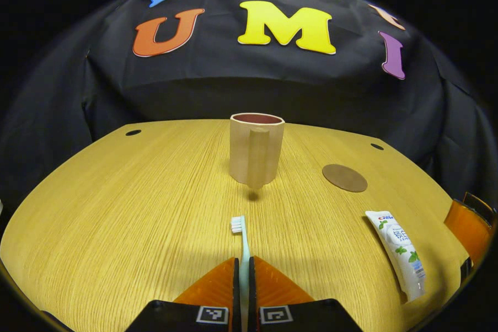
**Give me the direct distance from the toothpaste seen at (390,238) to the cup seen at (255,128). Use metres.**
Approx. 0.21 metres

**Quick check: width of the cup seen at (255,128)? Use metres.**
Approx. 0.07 metres

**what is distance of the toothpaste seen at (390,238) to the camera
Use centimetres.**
Approx. 14 centimetres

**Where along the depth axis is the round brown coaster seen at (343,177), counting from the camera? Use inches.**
Approx. 11 inches

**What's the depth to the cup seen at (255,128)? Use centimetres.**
Approx. 18 centimetres

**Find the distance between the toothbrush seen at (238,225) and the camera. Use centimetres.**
Approx. 18 centimetres

